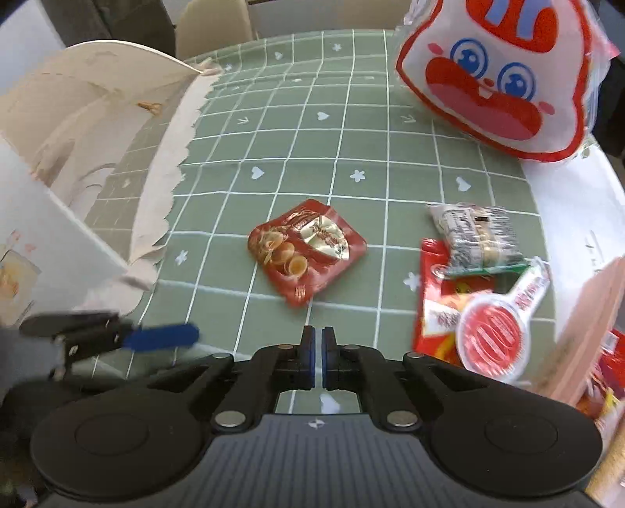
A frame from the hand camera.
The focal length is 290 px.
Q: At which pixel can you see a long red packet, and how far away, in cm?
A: (434, 312), 18.4 cm
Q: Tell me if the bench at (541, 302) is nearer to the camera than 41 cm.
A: not in the image
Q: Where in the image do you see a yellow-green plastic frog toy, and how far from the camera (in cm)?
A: not in the image
